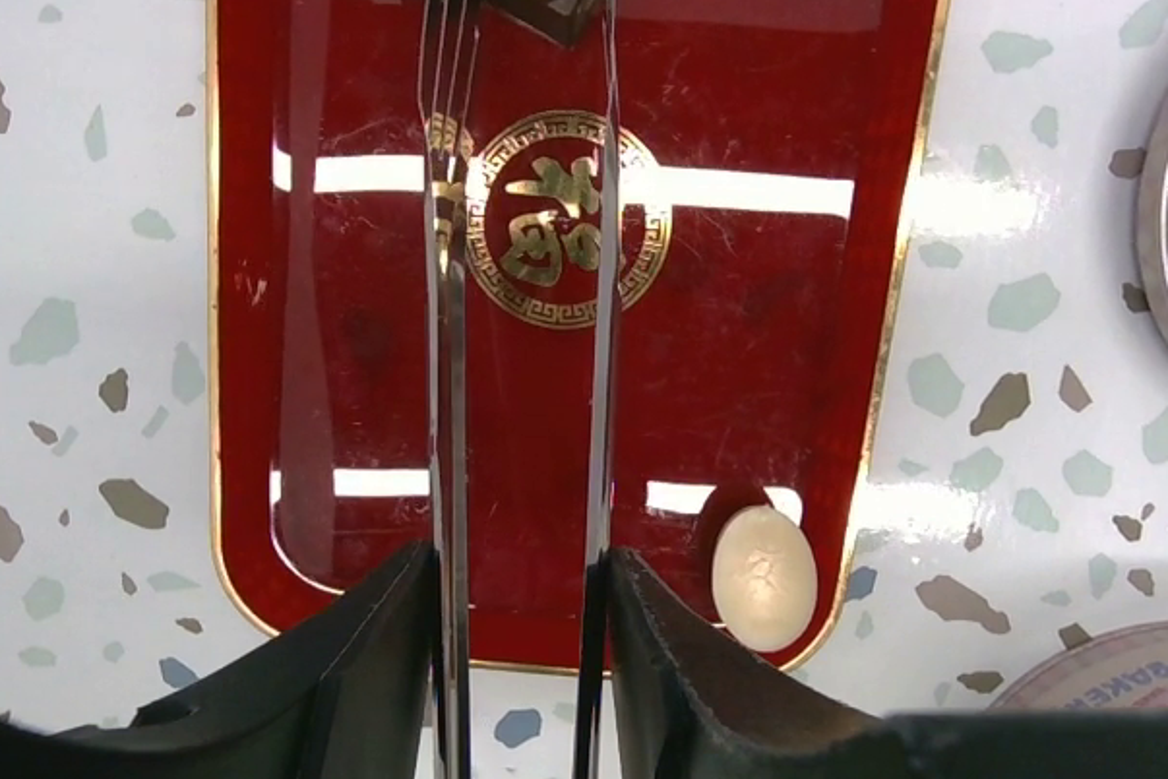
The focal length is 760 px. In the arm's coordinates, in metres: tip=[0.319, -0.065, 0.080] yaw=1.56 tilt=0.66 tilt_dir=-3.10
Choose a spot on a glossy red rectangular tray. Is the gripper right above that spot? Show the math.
Glossy red rectangular tray: at (773, 84)
Going straight down, the gripper lands at: (538, 479)
Gap right in the picture ≈ 0.059 m
Gap up in the picture ≈ 0.104 m
Picture right, in the arm's axes = (cos(yaw), sin(yaw)) = (cos(1.56), sin(1.56)) = (0.011, 1.000)
Picture up, in the arm's axes = (-sin(yaw), cos(yaw)) = (-1.000, 0.011)
Move = gap right · picture right + gap up · picture up = 0.059 · (0.011, 1.000) + 0.104 · (-1.000, 0.011) = (-0.103, 0.060) m
New position = tip + move = (0.319, -0.065) + (-0.103, 0.060) = (0.216, -0.005) m
Distance to move = √((-0.103)² + 0.060²) = 0.119 m
Lined up (within 0.02 m)? 0.119 ≥ 0.02, so no
